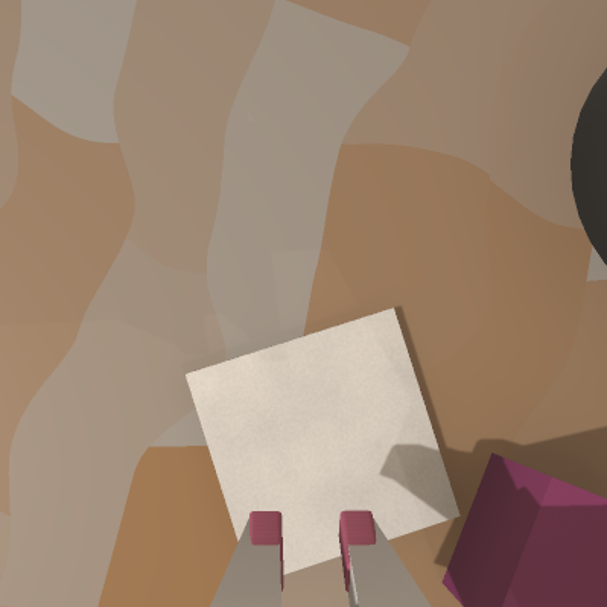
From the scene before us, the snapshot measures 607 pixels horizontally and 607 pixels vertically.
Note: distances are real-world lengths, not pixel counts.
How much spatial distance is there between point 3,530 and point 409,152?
0.15 meters

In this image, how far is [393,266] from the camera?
0.21 m

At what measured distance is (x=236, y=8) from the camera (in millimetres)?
209

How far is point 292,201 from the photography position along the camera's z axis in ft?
0.68

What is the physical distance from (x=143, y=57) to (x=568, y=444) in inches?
6.34

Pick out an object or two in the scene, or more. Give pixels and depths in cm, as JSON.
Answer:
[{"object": "cube", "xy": [569, 575], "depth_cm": 16.9}, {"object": "tile", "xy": [324, 437], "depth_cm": 20.2}]

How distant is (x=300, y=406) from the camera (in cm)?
20.2

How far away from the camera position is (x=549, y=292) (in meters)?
0.21

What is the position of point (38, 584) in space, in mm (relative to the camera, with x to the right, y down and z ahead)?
(-72, 76, 194)

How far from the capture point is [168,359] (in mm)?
202

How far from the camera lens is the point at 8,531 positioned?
19.5 centimetres

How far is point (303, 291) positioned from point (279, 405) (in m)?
0.03

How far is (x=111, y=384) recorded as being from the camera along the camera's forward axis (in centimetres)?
20.0

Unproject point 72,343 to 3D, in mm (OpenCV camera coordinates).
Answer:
(-63, 11, 199)

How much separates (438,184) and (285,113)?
48 millimetres
